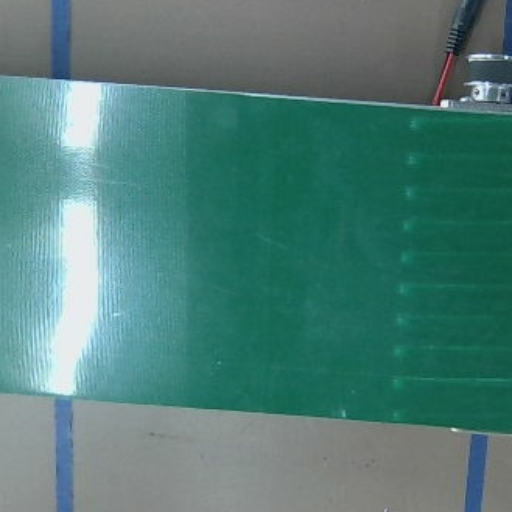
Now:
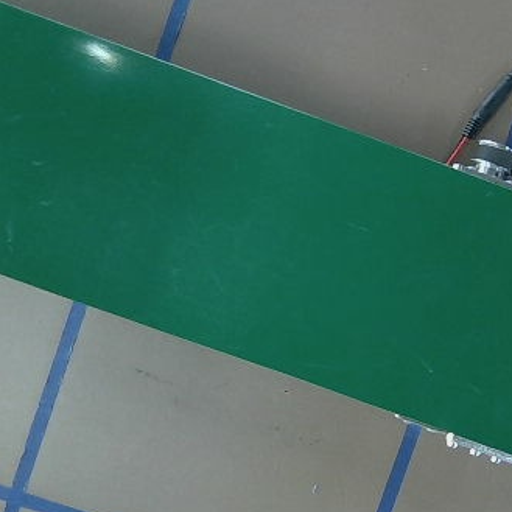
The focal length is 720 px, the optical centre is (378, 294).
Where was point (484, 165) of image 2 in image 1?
[483, 88]
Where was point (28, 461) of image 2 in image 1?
out of view
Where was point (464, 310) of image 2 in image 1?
[503, 282]
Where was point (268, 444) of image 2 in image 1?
[319, 477]
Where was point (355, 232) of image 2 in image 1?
[341, 224]
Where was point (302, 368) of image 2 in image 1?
[324, 404]
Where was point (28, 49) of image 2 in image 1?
out of view
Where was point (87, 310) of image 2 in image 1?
hidden
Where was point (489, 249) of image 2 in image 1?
out of view
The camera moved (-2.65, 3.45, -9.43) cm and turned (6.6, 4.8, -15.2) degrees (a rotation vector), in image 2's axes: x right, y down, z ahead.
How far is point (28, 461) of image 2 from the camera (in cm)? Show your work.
In image 1: out of view, so can't triangulate
Depth by eye: about 50.0 cm
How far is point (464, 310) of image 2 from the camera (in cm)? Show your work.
In image 1: (503, 282)
Lens distortion: small
With the camera's turn undone = (503, 282) rotated by (-6.6, -4.8, 15.2) degrees = (431, 389)
Disparity in y = 389 - 310 = 79 px
Pixels from centre = 389 - 294 = 95 px
Depth = (focal length * move down - pixels from centre * move ahead) / disparity = (720 * 3.45 - 95 * (-9.43)) / 79 = (2484 - (-895.85)) / 79 = 3379.85 / 79 = 42.8 cm
